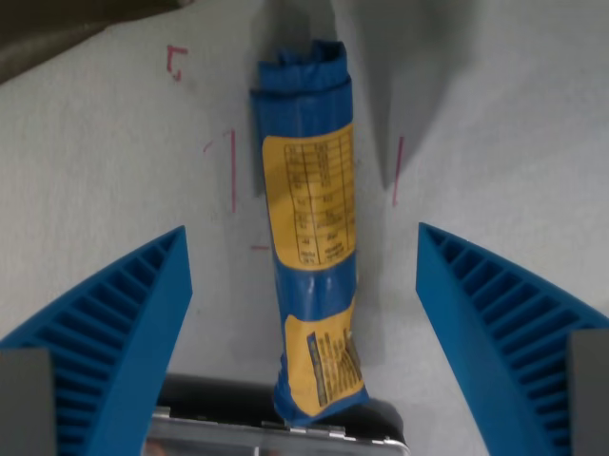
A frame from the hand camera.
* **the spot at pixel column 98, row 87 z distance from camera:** 0.210 m.
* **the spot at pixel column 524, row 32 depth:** 0.205 m.
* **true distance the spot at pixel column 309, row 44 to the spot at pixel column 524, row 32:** 0.076 m.
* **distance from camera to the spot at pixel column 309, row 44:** 0.205 m.
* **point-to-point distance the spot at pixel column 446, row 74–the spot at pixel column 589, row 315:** 0.130 m.
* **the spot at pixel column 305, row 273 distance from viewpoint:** 0.206 m.
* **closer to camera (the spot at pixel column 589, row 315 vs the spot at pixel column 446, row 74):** The spot at pixel column 589, row 315.
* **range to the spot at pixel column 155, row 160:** 0.222 m.
